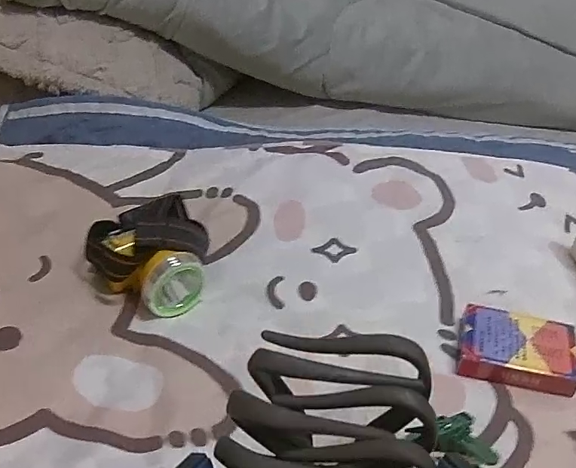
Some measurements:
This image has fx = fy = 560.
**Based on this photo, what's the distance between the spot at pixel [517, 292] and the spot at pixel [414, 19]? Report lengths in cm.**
45.2

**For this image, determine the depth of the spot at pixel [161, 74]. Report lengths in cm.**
64.6

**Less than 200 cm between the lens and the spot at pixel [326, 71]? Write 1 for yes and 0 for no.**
1

